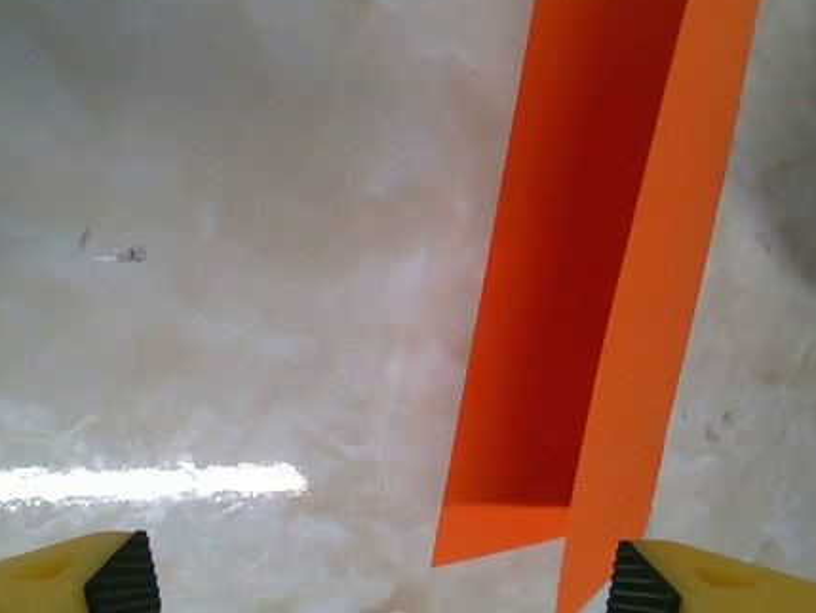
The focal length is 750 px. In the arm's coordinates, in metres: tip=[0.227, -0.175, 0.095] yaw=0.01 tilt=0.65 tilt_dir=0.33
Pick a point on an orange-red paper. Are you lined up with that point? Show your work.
Orange-red paper: at (641, 31)
Going straight down, the gripper lands at: (155, 377)
Offset right in the image ≈ 0.147 m
Offset up in the image ≈ 0.077 m
Image right, in the arm's axes = (cos(yaw), sin(yaw)) = (cos(0.01), sin(0.01)) = (1.000, 0.010)
Image up, in the arm's axes = (-sin(yaw), cos(yaw)) = (-0.010, 1.000)
Move = offset right · image right + offset up · image up = 0.147 · (1.000, 0.010) + 0.077 · (-0.010, 1.000) = (0.146, 0.078) m
Target = tip + move = (0.227, -0.175) + (0.146, 0.078) = (0.373, -0.097) m
Distance to move = √(0.146² + 0.078²) = 0.166 m
Lined up (within 0.02 m)? 0.166 ≥ 0.02, so no
